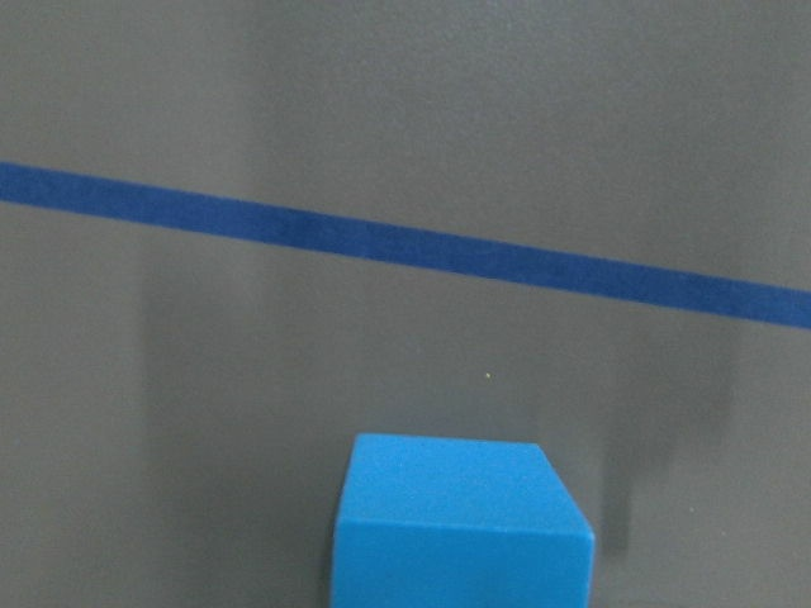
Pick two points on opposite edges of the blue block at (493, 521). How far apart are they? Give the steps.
Actual span ≈ 4.8 cm
Edge pixels: (337, 521), (586, 521)
Span in pixels = 586 - 337 = 249 px
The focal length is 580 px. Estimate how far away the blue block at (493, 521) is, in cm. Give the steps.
Distance = focal length * actual span / span in pixels = 580 * 4.8 / 249 = 11.2 cm
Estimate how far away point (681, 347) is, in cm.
16.0
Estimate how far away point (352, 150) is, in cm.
15.2
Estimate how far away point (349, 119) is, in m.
0.15
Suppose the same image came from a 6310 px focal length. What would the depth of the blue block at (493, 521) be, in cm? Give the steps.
Distance = focal length * actual span / span in pixels = 6310 * 4.8 / 249 = 121.6 cm
